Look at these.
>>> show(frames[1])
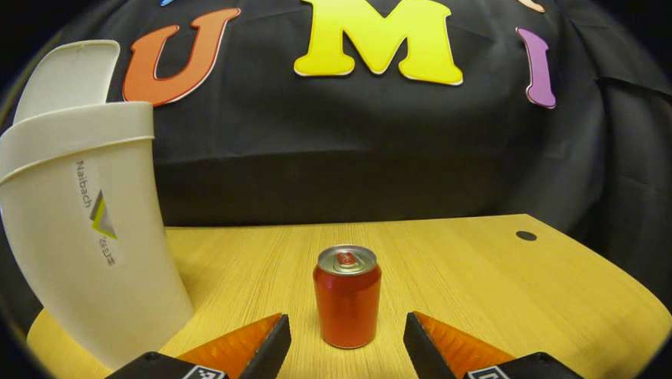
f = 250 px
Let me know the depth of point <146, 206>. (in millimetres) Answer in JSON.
{"value_mm": 196}
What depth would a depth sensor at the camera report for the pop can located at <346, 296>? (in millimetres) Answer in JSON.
{"value_mm": 180}
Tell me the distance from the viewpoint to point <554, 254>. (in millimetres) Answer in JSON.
{"value_mm": 345}
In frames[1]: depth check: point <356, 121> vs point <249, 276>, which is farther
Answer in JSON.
{"value": "point <356, 121>"}
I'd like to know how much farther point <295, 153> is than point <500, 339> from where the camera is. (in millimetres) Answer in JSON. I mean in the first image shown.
{"value_mm": 298}
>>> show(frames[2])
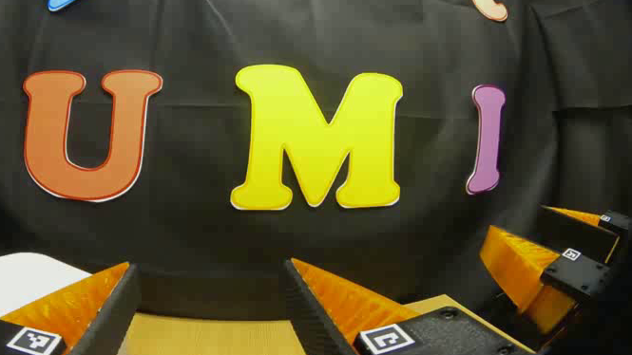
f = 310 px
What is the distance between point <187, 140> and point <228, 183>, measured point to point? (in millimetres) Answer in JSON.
{"value_mm": 119}
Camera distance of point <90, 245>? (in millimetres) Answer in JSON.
{"value_mm": 462}
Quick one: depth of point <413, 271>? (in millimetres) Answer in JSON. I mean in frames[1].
{"value_mm": 342}
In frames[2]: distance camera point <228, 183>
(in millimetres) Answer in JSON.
{"value_mm": 535}
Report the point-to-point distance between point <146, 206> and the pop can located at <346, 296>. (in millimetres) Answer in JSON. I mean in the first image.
{"value_mm": 224}
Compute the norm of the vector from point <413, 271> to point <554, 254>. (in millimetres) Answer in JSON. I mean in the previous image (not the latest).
{"value_mm": 342}
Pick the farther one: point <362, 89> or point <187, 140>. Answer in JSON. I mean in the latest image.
{"value": "point <362, 89>"}
